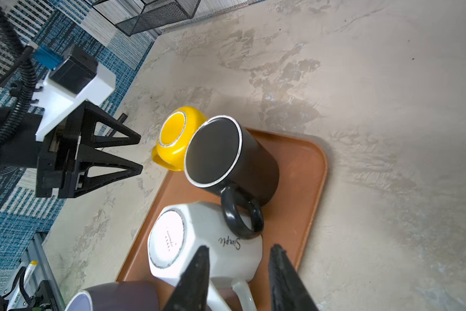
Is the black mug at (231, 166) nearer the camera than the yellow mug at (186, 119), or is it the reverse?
The black mug.

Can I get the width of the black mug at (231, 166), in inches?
Approximately 3.0 inches.

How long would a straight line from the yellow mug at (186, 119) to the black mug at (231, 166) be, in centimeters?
Approximately 10.4 centimeters.

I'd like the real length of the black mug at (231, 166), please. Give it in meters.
Approximately 0.120 meters.

